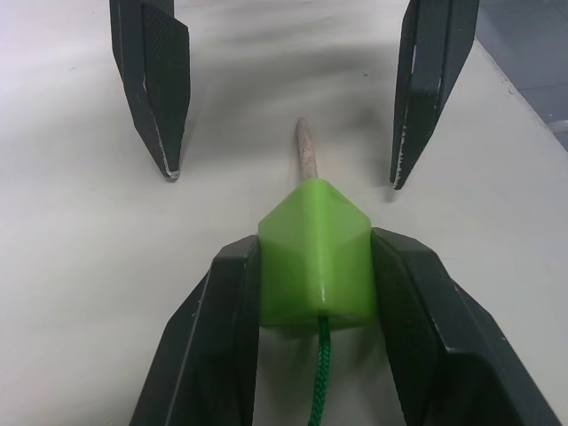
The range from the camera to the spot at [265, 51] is 15.2 cm.
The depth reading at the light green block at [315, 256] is 7.8 cm.
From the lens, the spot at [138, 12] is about 9.5 cm away.
